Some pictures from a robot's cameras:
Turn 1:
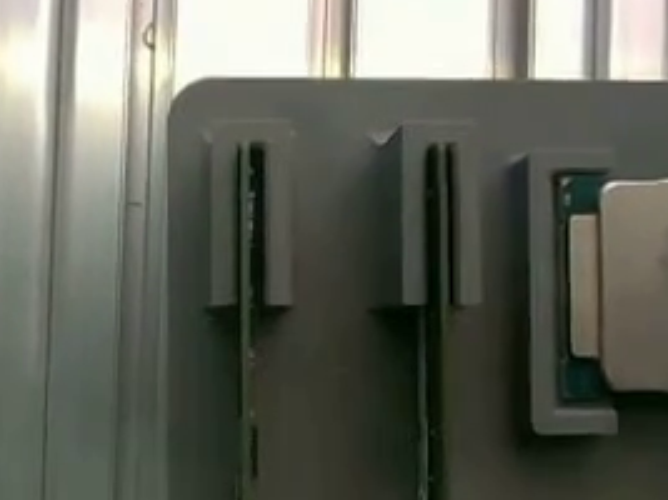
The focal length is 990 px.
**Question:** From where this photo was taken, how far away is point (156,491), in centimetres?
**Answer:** 21 cm.

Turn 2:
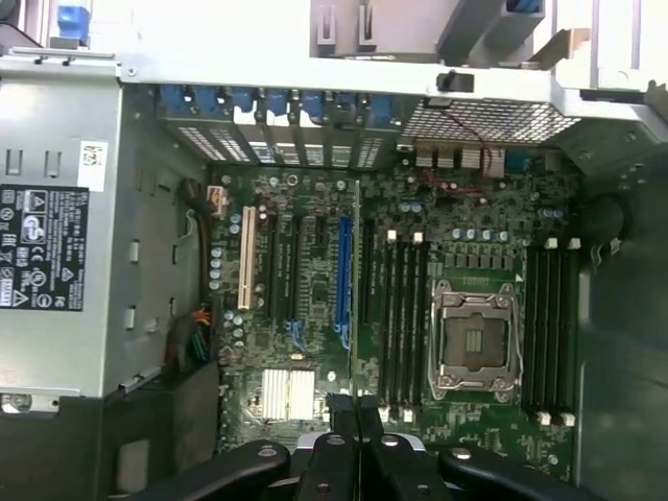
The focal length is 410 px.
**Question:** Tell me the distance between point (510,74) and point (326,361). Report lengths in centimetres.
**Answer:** 25 cm.

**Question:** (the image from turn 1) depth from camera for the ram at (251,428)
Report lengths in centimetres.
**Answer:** 19 cm.

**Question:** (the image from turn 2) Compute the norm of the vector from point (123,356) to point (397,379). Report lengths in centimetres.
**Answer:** 22 cm.

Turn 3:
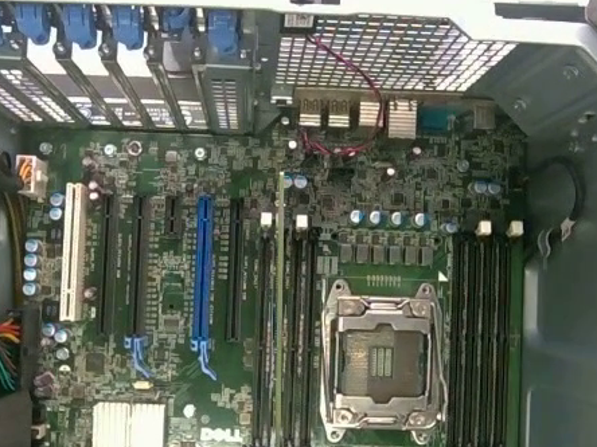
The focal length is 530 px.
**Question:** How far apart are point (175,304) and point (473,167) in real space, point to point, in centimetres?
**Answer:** 21 cm.

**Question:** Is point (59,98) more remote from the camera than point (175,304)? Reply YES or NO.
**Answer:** NO.

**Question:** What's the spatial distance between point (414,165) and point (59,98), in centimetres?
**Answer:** 22 cm.

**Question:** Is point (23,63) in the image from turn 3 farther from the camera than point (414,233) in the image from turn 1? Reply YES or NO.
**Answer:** YES.

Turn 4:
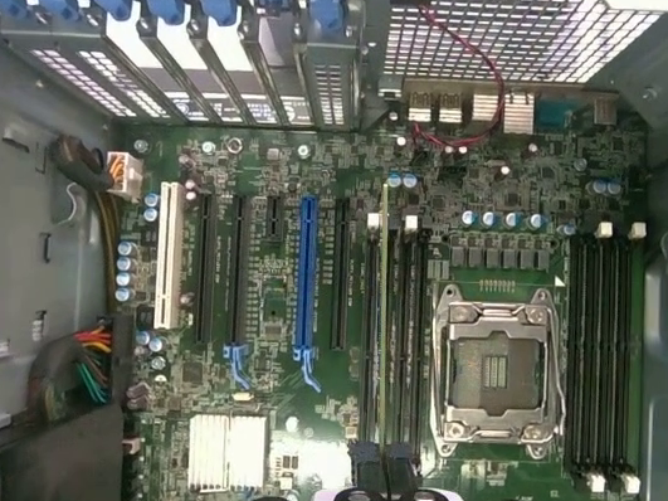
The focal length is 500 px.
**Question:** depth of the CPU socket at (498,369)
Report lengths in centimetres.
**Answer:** 29 cm.

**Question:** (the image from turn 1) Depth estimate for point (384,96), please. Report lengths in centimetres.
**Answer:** 22 cm.

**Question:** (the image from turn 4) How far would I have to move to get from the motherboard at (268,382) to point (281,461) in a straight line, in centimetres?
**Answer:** 5 cm.

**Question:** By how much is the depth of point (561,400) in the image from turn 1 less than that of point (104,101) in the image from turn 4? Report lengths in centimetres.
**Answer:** 7 cm.

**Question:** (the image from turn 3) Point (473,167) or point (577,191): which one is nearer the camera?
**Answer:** Point (577,191).

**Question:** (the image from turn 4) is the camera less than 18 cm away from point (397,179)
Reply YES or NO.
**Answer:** NO.

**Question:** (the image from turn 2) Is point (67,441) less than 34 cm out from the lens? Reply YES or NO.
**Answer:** YES.

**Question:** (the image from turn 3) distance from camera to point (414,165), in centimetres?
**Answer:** 36 cm.

